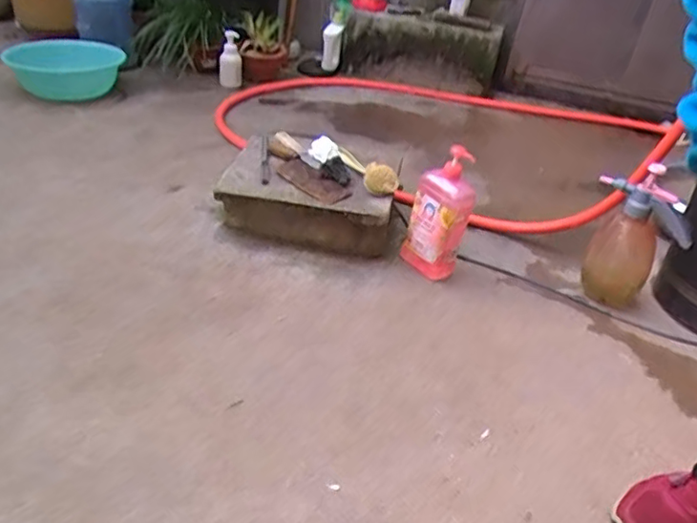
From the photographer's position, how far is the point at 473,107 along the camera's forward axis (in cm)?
234.2

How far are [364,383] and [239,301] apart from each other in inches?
12.21

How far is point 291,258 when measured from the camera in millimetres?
1308

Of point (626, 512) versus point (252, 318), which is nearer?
point (626, 512)

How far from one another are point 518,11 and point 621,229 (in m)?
1.515

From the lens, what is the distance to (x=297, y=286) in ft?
4.058

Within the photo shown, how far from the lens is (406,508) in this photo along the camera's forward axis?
835 mm

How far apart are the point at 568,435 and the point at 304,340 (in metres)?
0.485

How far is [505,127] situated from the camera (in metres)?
2.235

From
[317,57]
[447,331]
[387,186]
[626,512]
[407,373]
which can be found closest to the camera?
[626,512]

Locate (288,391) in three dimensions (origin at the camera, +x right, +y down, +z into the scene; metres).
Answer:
(-0.100, 0.218, 1.007)

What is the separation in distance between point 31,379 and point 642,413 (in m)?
1.027

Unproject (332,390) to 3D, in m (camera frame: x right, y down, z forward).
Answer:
(-0.027, 0.220, 1.021)

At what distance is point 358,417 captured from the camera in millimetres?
972

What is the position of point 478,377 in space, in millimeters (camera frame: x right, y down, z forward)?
(234, 209, 1082)

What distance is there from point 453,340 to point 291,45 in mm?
1627

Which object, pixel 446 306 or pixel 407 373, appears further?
pixel 446 306

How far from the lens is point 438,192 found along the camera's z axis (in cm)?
123.4

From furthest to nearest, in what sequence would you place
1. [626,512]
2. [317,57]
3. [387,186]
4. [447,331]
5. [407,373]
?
1. [317,57]
2. [387,186]
3. [447,331]
4. [407,373]
5. [626,512]

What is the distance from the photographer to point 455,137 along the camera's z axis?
2.140 metres

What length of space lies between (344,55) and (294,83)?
33.4 cm

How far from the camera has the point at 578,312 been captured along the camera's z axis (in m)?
1.288

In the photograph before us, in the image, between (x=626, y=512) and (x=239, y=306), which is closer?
(x=626, y=512)
